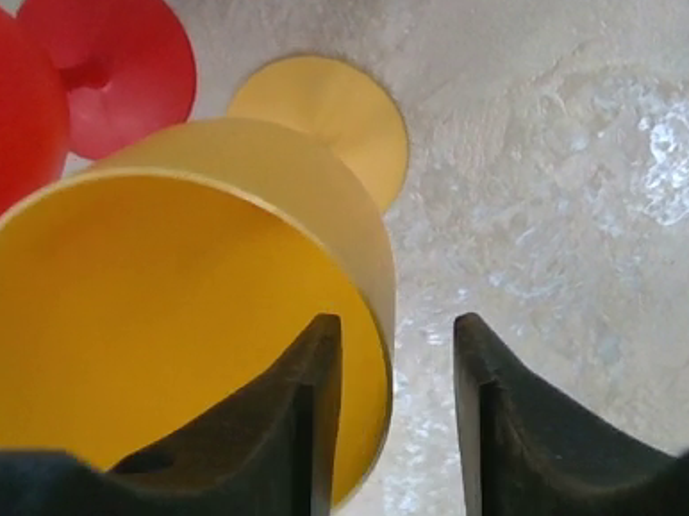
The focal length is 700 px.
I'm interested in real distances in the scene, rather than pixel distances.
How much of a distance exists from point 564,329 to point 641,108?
0.321ft

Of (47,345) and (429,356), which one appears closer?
(47,345)

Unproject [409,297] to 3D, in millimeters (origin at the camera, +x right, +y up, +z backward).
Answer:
(28, -17, -301)

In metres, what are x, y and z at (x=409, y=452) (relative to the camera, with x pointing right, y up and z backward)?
(0.031, -0.092, -0.331)

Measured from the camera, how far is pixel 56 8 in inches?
10.74

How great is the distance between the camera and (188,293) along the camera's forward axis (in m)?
0.184

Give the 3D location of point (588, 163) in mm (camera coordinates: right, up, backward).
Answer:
(96, 37, -269)

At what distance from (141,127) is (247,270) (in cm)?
11.9

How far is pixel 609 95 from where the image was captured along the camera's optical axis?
258 mm

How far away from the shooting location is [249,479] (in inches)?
2.70

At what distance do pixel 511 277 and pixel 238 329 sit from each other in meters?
0.143

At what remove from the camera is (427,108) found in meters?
0.270

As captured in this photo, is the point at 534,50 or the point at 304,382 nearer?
the point at 304,382

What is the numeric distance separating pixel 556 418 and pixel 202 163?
2.76 inches

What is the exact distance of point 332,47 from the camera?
0.873 ft

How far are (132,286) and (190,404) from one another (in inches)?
1.23

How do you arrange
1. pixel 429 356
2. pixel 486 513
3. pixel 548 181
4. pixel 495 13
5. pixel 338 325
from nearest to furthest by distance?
pixel 486 513 → pixel 338 325 → pixel 495 13 → pixel 548 181 → pixel 429 356

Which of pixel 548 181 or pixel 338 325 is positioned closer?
pixel 338 325

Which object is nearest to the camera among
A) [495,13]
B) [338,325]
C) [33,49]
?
[338,325]

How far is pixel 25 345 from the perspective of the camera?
14.7 centimetres

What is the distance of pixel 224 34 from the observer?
271 millimetres

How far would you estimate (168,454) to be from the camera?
0.262ft
